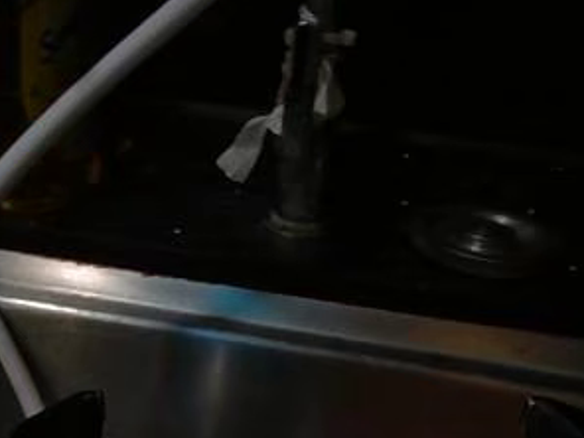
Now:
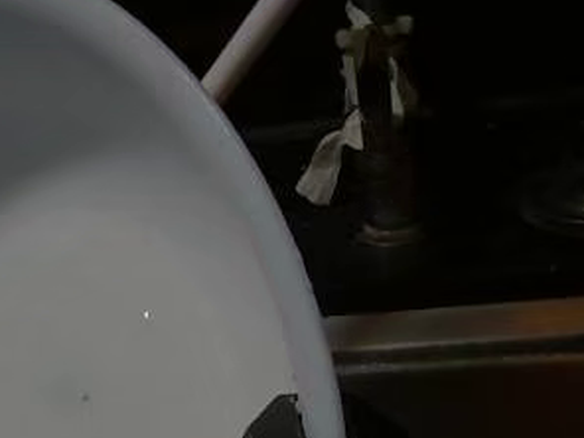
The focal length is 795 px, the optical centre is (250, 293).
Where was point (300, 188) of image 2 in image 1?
[221, 161]
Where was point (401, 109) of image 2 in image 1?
[325, 110]
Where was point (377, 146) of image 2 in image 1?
[294, 134]
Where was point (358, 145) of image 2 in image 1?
[278, 130]
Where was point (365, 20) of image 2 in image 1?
[311, 20]
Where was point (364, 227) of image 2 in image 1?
[270, 214]
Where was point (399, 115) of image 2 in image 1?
[321, 114]
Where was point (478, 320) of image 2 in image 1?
[348, 318]
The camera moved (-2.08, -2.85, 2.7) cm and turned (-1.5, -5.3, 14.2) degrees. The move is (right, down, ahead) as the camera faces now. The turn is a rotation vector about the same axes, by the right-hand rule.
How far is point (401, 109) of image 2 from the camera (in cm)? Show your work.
Same point in image 1: (325, 110)
Lens distortion: small
Without the rotation = (325, 110) rotated by (1.5, 5.3, -14.2) degrees = (349, 64)
Disparity in x = 349 - 401 = -52 px
Pixels from centre = 349 - 250 = 99 px
Depth = (focal length * move right - pixels from centre * move ahead) / disparity = (795 * (-2.08) - 99 * 2.7) / (-52) = (-1653.6 - 267.3) / (-52) = -1920.9 / (-52) = 36.9 cm
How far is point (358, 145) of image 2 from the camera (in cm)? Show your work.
Same point in image 1: (278, 130)
Lens distortion: small
Without the rotation = (278, 130) rotated by (1.5, 5.3, -14.2) degrees = (308, 96)
Disparity in x = 308 - 358 = -50 px
Pixels from centre = 308 - 250 = 58 px
Depth = (focal length * move right - pixels from centre * move ahead) / disparity = (795 * (-2.08) - 58 * 2.7) / (-50) = (-1653.6 - 156.6) / (-50) = -1810.2 / (-50) = 36.2 cm
